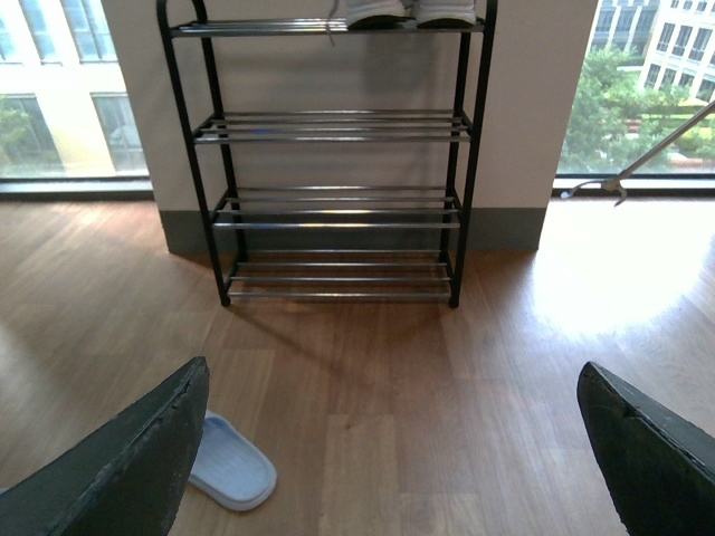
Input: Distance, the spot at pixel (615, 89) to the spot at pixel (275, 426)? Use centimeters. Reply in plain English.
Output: Straight-line distance, the spot at pixel (615, 89) to the spot at pixel (275, 426): 127.8 cm.
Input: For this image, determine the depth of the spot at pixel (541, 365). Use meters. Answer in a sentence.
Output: From the viewpoint of this photo, the spot at pixel (541, 365) is 0.819 m away.
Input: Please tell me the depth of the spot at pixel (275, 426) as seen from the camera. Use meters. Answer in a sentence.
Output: The camera is separated from the spot at pixel (275, 426) by 0.723 m.
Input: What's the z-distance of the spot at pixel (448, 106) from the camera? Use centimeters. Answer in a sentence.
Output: The camera sees the spot at pixel (448, 106) at a depth of 92.7 cm.
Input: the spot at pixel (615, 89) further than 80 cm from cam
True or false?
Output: True
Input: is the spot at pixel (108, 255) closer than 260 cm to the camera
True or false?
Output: True
